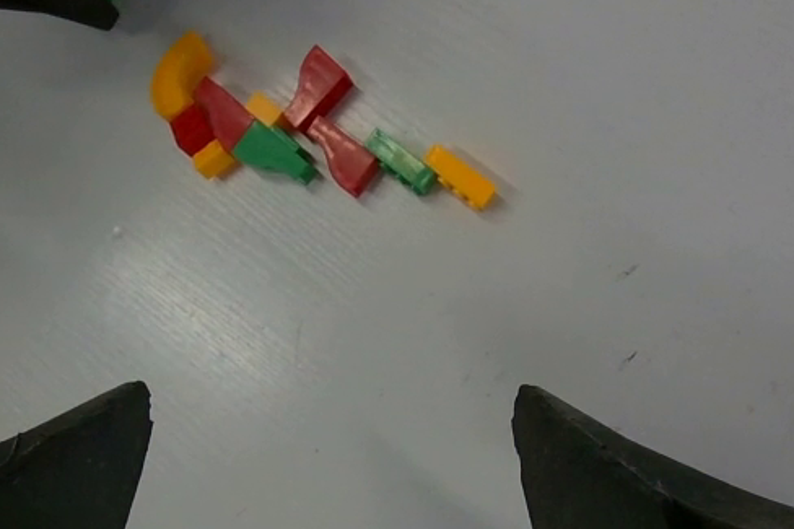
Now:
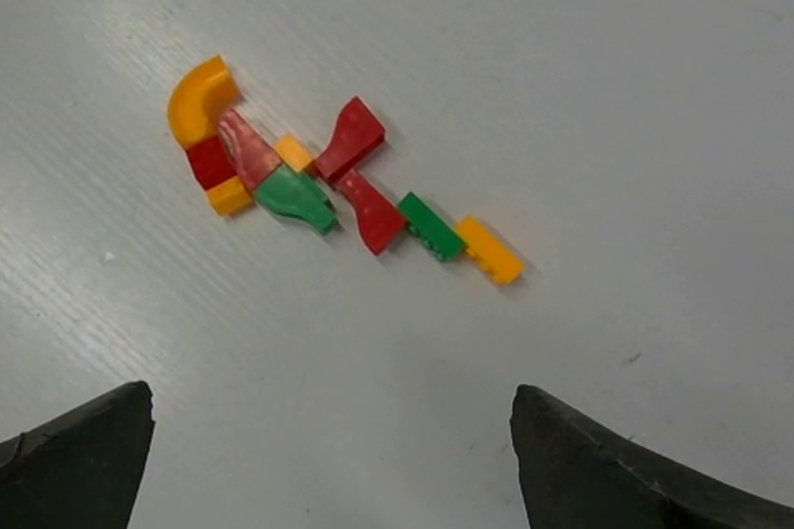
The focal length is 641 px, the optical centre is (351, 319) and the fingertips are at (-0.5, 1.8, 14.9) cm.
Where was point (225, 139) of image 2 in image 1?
[202, 106]
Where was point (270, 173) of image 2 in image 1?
[245, 131]
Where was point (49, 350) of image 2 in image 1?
[80, 321]
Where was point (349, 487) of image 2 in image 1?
[354, 427]
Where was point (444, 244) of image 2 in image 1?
[416, 177]
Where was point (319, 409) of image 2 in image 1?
[318, 352]
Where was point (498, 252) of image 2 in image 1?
[470, 177]
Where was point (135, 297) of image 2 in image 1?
[145, 264]
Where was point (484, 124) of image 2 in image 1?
[445, 51]
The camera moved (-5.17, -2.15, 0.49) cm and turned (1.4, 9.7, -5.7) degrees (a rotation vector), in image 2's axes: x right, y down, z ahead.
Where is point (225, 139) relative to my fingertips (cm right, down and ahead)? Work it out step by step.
Match in image 1: (202, 106)
Lens distortion: small
With the camera's turn undone = (202, 106) rotated by (-1.4, -9.7, 5.7) degrees = (106, 93)
Disparity in x = 106 - 225 = -119 px
Pixels from centre = 106 - 351 = -245 px
Depth = (focal length * move right - pixels from centre * move ahead) / disparity = (641 * (-5.17) - (-245) * 0.49) / (-119) = (-3313.97 - (-120.05)) / (-119) = -3193.92 / (-119) = 26.8 cm
Right of the camera = (x - centre x) * depth / focal length = (225 - 351) * 26.8 / 641 = -5.3 cm
Down from the camera = (y - centre y) * depth / focal length = (139 - 319) * 26.8 / 641 = -7.5 cm
From the fingertips = (right, down, depth) - fingertips = (-5.3, -7.5, 26.8) - (-0.5, 1.8, 14.9) = (-4.8, -9.3, 11.9) cm
Is that point where the fingertips would close? no
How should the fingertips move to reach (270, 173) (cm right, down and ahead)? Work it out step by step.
Match in image 1: (245, 131)
Lens distortion: small
With the camera's turn undone = (245, 131) rotated by (-1.4, -9.7, 5.7) degrees = (150, 125)
Disparity in x = 150 - 270 = -120 px
Pixels from centre = 150 - 351 = -201 px
Depth = (focal length * move right - pixels from centre * move ahead) / disparity = (641 * (-5.17) - (-201) * 0.49) / (-120) = (-3313.97 - (-98.49)) / (-120) = -3215.48 / (-120) = 26.8 cm
Right of the camera = (x - centre x) * depth / focal length = (270 - 351) * 26.8 / 641 = -3.4 cm
Down from the camera = (y - centre y) * depth / focal length = (173 - 319) * 26.8 / 641 = -6.1 cm
From the fingertips = (right, down, depth) - fingertips = (-3.4, -6.1, 26.8) - (-0.5, 1.8, 14.9) = (-2.9, -7.9, 11.9) cm
Is that point where the fingertips would close? no
